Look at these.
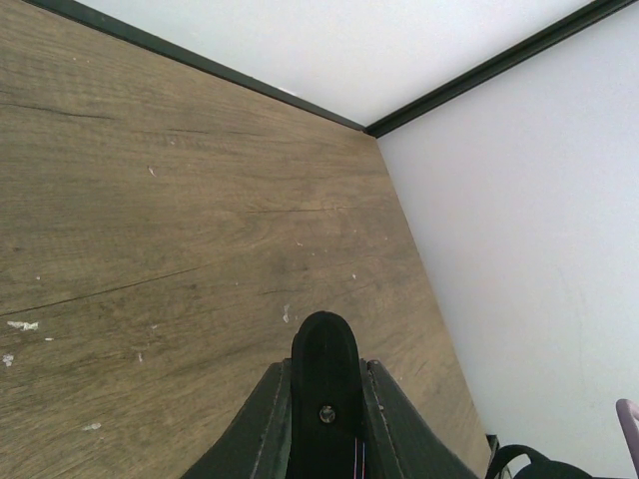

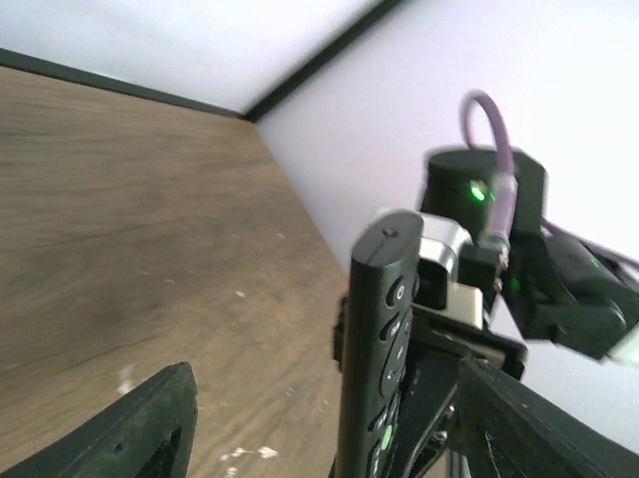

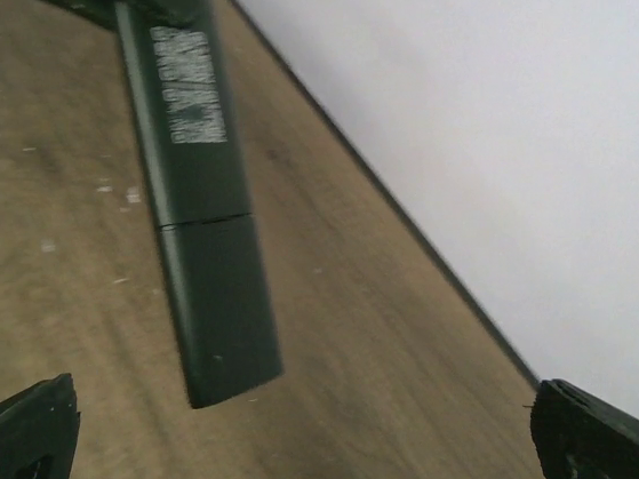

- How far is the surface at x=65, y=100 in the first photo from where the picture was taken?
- 28.7 centimeters.
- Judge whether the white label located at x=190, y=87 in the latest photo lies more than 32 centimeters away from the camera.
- Nope
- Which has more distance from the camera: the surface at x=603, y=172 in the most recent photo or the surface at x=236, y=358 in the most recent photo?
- The surface at x=603, y=172 in the most recent photo, it's more distant.
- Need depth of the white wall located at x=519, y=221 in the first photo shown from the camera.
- Depth: 78.7 centimeters.
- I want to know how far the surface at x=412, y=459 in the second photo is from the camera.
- It's about 16.0 centimeters away.
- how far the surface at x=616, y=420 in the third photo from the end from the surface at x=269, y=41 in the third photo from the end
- Somewhere around 89.8 centimeters.
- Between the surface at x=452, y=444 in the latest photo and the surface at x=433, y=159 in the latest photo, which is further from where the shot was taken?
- That's the surface at x=433, y=159 in the latest photo.
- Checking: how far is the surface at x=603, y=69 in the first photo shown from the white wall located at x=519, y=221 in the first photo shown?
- About 30.4 centimeters apart.
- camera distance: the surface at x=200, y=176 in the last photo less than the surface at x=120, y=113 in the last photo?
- Yep
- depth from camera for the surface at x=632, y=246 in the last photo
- I'd estimate 36.5 centimeters.
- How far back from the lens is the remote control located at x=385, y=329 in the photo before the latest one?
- I'd say 10.2 centimeters.
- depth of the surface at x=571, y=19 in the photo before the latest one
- The depth is 60.5 centimeters.
